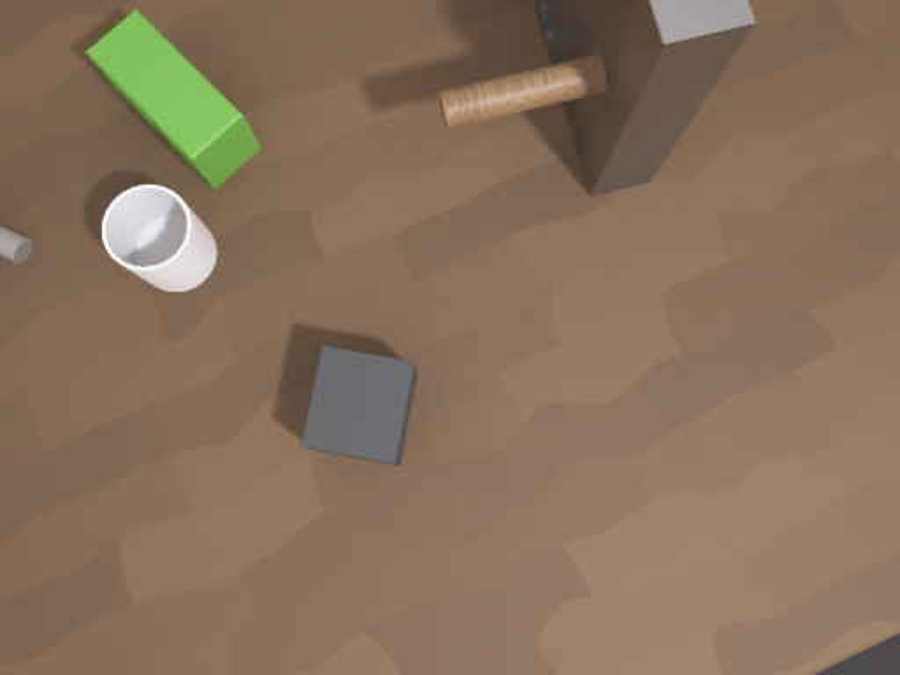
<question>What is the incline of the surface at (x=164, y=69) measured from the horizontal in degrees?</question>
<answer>About 0 degrees</answer>
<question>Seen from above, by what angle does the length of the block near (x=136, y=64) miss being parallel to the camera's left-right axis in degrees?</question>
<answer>About 45 degrees</answer>
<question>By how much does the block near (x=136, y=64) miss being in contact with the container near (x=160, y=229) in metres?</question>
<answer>About 0.014 m</answer>
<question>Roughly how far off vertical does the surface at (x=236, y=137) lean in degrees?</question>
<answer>About 0 degrees</answer>
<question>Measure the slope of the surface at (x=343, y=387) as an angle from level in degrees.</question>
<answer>About 0 degrees</answer>
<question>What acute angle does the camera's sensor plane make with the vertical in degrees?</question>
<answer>About 80 degrees</answer>
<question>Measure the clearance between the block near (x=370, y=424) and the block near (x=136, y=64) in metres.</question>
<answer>About 0.085 m</answer>
